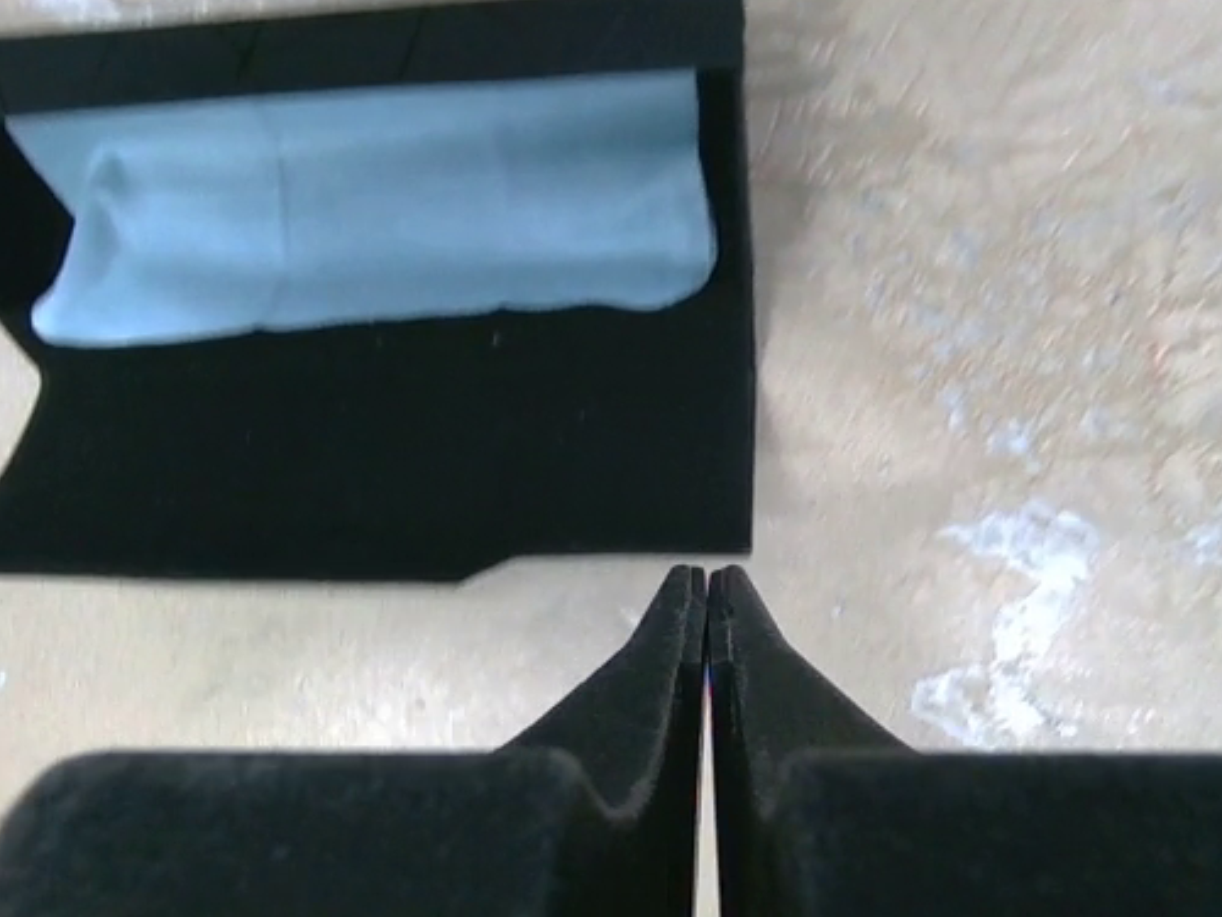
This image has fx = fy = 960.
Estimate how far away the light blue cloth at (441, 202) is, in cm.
20.2
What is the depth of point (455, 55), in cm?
16.5
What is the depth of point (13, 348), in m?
0.213
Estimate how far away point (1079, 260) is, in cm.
19.4
